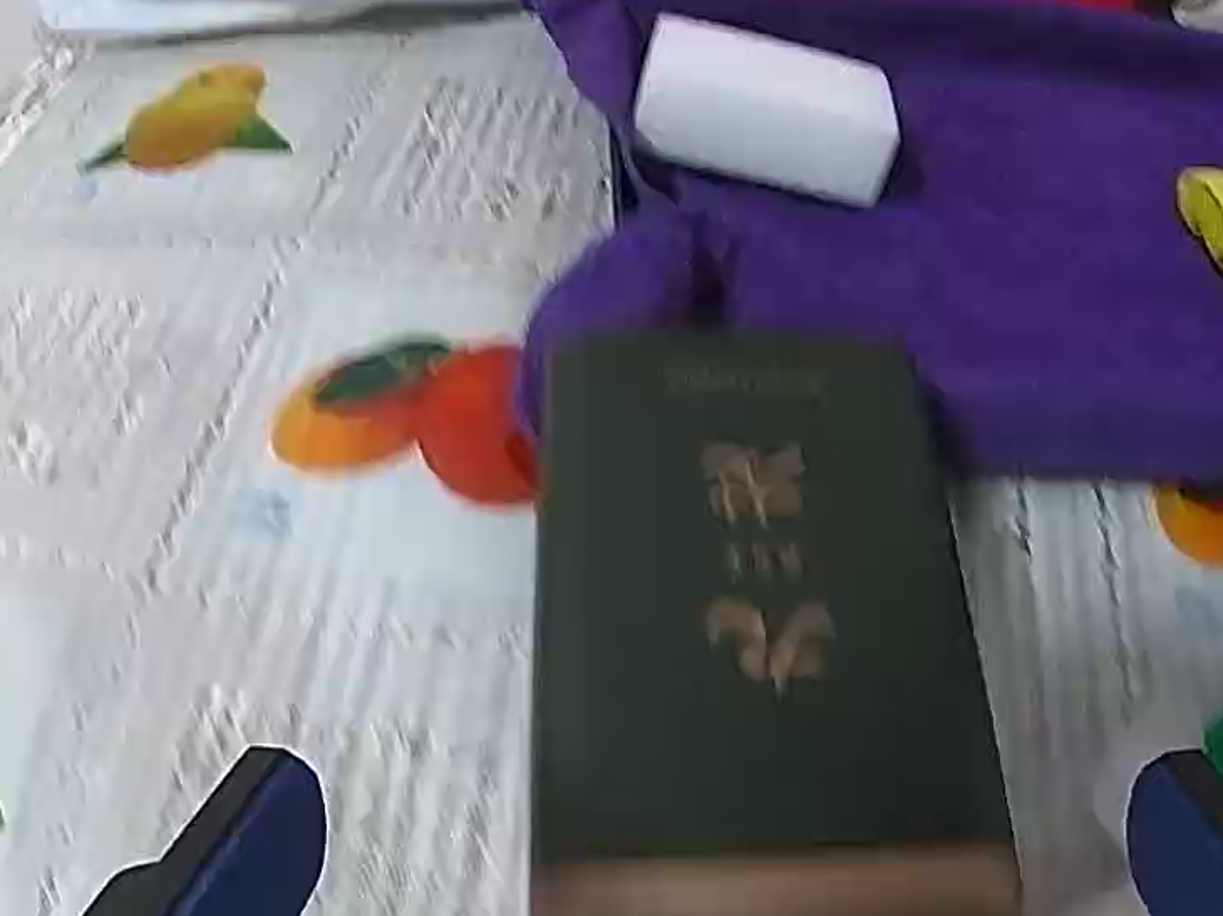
**From the camera's view, does the purple towel @ 1051,250 sit to the right or to the left of the white sponge block @ 768,119?**
Right

**Which way along the image's horizontal axis does the dark green book need to go to meet the purple towel @ 1051,250? Reply with left or right.**
Right

**If the robot picked up the purple towel @ 1051,250, which way would it have to carry it in the image to reach the dark green book, down or up?**
Down

